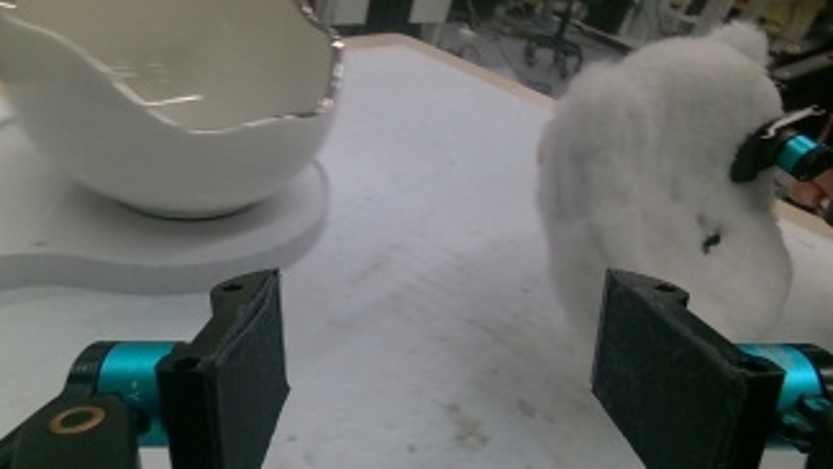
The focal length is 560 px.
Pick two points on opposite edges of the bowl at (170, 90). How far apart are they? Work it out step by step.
True size: about 12.2 cm
Opposite edges: (11, 107), (334, 107)
Size in pixels = 334 - 11 = 323 px
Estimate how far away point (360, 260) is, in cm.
28.1
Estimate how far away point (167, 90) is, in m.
0.27
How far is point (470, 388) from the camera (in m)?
0.23
